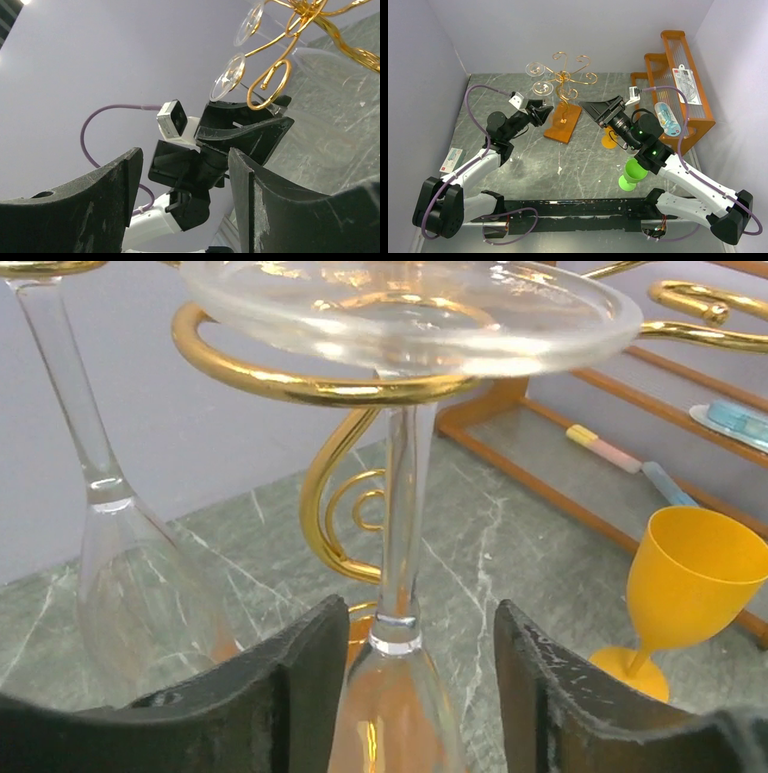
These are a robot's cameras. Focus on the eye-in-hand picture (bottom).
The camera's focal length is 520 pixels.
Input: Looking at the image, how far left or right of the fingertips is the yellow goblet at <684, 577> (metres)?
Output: Right by 0.159 m.
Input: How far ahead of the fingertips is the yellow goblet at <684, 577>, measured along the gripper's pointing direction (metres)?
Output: 0.114 m.
